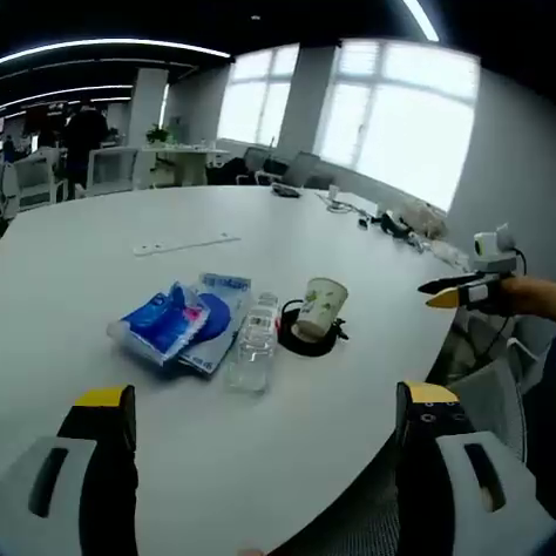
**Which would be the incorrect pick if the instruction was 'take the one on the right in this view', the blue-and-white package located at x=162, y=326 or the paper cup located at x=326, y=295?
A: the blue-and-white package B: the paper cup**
A: the blue-and-white package

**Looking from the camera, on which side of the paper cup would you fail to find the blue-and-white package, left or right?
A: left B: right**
B: right

